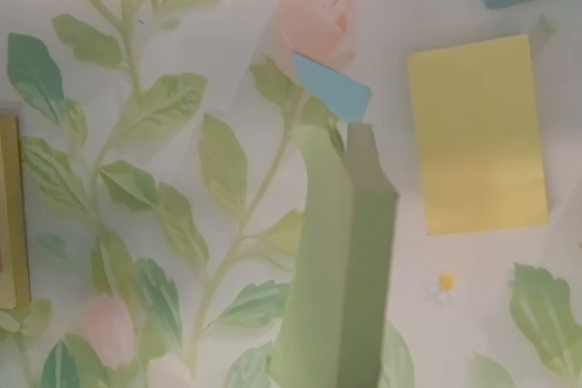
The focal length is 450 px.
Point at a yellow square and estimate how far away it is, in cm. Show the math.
Position in the image: (470, 83)
Edge pixels: (416, 142), (538, 129)
Span in pixels = sqrt((538 - 416)^2 + (142 - 129)^2) = 123 px
Real span ≈ 5.3 cm
Depth = focal length * real span / span in pixels = 450 * 5.3 / 123 = 19.4 cm
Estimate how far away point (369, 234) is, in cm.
6.5
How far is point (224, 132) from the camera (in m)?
0.236
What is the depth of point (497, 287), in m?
0.214
